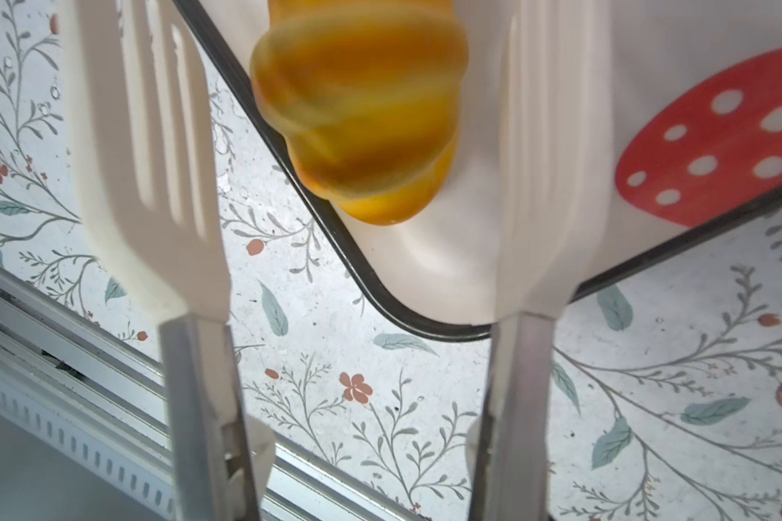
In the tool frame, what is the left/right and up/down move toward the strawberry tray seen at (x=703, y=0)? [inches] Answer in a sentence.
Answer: Aligning the claw with the strawberry tray seen at (x=703, y=0) in the gripper frame takes 4.1 in to the right and 4.1 in up.
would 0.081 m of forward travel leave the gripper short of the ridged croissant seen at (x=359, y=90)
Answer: No.
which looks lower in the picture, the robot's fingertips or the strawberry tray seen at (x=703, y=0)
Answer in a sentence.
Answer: In the picture, the robot's fingertips appear lower than the strawberry tray seen at (x=703, y=0).
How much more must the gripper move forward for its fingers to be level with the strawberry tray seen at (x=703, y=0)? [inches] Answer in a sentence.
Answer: Measured along the approach axis, the fingertips are short of the strawberry tray seen at (x=703, y=0) by 2.8 in.
